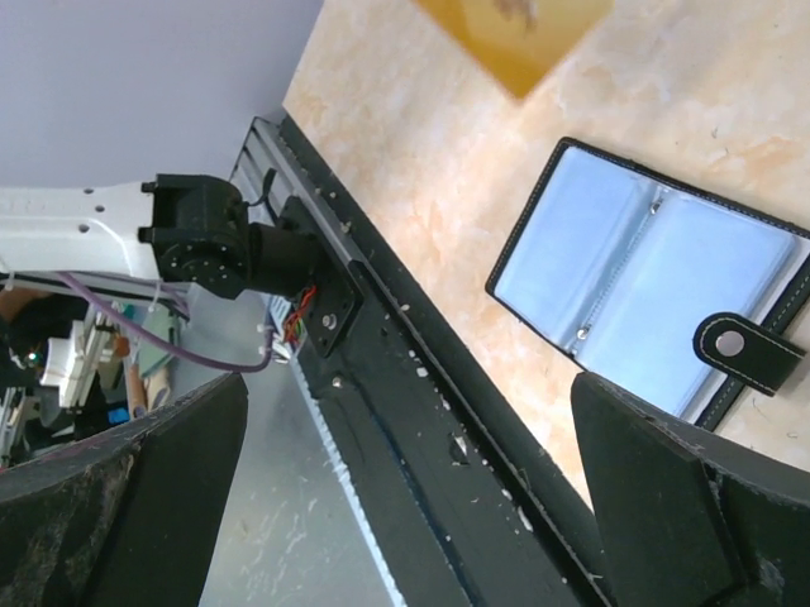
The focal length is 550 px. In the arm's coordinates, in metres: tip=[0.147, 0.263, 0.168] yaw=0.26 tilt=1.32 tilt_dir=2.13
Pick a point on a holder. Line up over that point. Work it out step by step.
Holder: pixel (646, 291)
Going straight down, the gripper lands at: (672, 422)
Offset right in the image ≈ 0.000 m
Offset up in the image ≈ 0.062 m
Image right, in the arm's axes = (cos(yaw), sin(yaw)) = (cos(0.26), sin(0.26)) = (0.966, 0.257)
Image up, in the arm's axes = (-sin(yaw), cos(yaw)) = (-0.257, 0.966)
Move = offset right × image right + offset up × image up = 0.000 × (0.966, 0.257) + 0.062 × (-0.257, 0.966) = (-0.016, 0.060) m
Goal = tip + move = (0.147, 0.263) + (-0.016, 0.060) = (0.131, 0.323) m
Length of the move = √((-0.016)² + 0.060²) = 0.062 m
Lined up before moving (within 0.02 m)? 0.062 ≥ 0.02, so no
